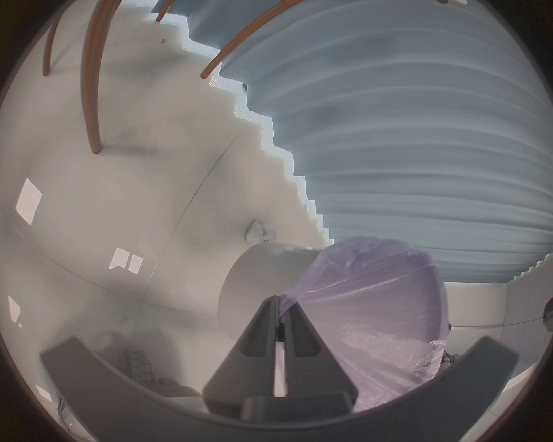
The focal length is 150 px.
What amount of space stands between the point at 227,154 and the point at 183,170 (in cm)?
18.8

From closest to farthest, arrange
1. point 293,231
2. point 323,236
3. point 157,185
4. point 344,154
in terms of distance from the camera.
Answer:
point 157,185 → point 344,154 → point 293,231 → point 323,236

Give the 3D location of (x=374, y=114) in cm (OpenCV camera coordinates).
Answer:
(34.3, -37.6, 39.4)

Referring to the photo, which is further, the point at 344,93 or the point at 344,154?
the point at 344,154

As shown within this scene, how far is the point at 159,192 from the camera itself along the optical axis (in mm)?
338

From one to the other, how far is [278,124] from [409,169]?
59.5 cm

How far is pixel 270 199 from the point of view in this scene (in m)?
0.735

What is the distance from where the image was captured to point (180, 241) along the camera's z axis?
405mm

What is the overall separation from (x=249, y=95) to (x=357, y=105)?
15.85 inches

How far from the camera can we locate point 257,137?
0.633 meters

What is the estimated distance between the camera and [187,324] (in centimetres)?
40.6

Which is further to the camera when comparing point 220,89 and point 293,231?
point 293,231

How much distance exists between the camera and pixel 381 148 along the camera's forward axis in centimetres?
48.1

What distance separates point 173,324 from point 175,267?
0.199 meters

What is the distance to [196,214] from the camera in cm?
43.3

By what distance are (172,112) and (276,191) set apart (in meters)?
0.566

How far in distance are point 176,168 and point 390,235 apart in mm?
1275

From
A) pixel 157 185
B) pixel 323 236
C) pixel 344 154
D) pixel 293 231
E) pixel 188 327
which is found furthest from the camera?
pixel 323 236

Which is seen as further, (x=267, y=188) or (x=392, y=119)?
(x=267, y=188)

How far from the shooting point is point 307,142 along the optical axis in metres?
0.612

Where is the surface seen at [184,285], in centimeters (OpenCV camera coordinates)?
(-30.0, 20.7, 41.7)

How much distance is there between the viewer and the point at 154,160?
0.314m

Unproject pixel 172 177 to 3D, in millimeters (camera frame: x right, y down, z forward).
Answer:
(-297, -126, 362)
